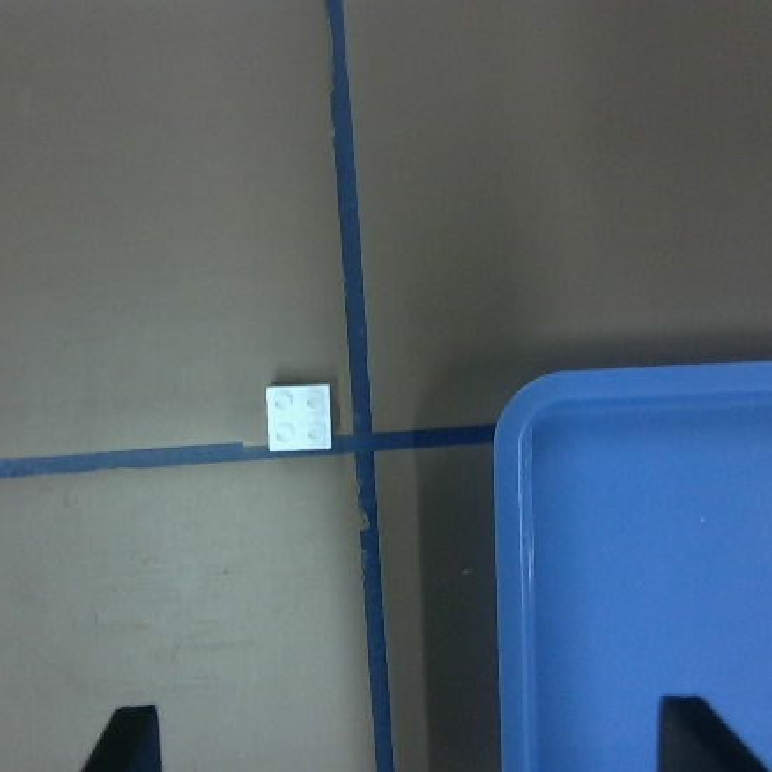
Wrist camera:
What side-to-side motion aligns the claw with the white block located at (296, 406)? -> Left 3.6 centimeters
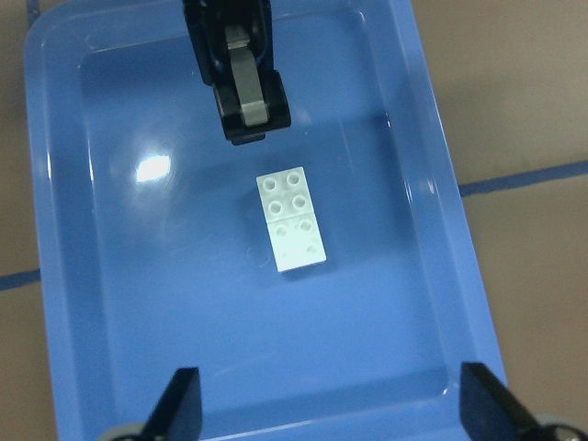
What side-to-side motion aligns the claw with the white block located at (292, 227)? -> Left 1.4 centimeters
